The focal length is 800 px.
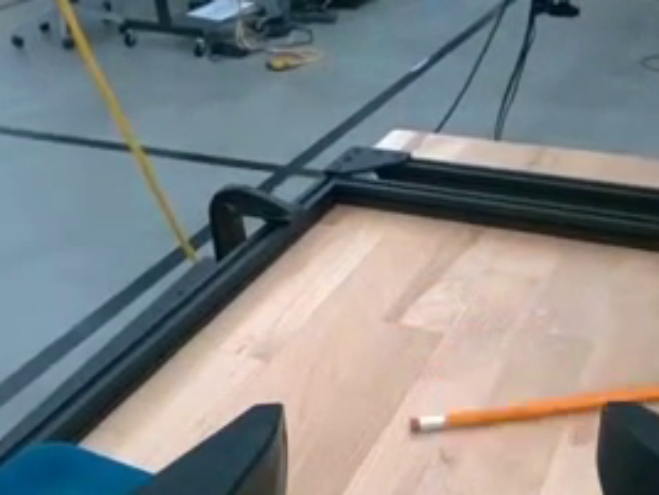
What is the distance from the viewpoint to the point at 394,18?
4.707 m

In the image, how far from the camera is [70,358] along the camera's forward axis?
81.40 inches

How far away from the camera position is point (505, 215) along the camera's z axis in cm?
64.3

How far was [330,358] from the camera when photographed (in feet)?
1.682

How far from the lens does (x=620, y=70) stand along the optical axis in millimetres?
3441

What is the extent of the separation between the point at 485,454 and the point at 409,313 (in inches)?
5.69

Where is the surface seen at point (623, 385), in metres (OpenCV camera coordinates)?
(0.176, 0.082, 0.461)

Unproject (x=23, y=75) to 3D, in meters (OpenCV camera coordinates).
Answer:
(-1.579, -0.885, 4.294)

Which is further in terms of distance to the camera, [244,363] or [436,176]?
[436,176]

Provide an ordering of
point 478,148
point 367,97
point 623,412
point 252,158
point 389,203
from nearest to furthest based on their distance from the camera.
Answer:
point 623,412 < point 389,203 < point 478,148 < point 252,158 < point 367,97

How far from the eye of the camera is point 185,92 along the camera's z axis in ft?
12.545

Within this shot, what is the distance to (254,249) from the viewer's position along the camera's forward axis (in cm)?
62.2

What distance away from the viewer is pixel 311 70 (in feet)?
13.045

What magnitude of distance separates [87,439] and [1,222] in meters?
2.529

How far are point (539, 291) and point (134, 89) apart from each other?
361.3cm

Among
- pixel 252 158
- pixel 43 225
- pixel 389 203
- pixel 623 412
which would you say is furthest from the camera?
pixel 252 158

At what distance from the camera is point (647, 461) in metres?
0.087

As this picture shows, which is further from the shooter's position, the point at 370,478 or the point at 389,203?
the point at 389,203

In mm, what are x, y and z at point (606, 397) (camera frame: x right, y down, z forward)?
(162, 87, 450)

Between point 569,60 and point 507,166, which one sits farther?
point 569,60

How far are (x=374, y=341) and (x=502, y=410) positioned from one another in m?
0.110

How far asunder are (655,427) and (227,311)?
19.35 inches

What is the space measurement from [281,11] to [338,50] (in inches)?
18.83
